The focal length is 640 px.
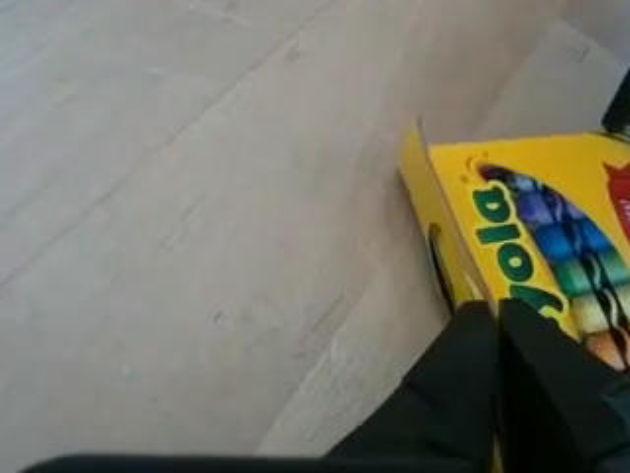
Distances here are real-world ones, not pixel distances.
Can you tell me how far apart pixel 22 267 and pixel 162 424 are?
3.4 cm

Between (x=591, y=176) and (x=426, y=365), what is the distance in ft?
0.25

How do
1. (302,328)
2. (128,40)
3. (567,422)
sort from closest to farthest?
1. (567,422)
2. (302,328)
3. (128,40)

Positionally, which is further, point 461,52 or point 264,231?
point 461,52

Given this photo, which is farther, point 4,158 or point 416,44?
point 416,44

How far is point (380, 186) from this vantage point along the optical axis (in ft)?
0.43

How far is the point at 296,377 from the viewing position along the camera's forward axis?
10.9 cm

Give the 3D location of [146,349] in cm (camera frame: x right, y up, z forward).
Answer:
(-2.6, -1.8, 10.7)

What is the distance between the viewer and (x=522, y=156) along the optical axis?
131mm

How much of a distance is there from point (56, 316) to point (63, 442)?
20mm

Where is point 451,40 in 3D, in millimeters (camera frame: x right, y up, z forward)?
(35, 50, 158)

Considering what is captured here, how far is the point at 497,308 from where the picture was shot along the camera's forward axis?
10.8cm

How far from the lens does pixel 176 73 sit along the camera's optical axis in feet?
0.44

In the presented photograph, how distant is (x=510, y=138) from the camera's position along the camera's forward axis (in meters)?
0.13

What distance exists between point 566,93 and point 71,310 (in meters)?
0.12

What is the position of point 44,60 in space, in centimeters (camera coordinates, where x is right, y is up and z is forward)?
(-5.0, 3.4, 13.1)

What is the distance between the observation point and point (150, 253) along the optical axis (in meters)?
0.12

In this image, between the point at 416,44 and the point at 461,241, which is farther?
the point at 416,44

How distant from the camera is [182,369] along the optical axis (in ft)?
0.35

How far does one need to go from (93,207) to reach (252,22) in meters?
0.06

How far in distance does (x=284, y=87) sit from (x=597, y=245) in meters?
0.07

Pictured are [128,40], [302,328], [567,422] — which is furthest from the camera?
[128,40]

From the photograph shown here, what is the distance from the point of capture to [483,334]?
0.09 m
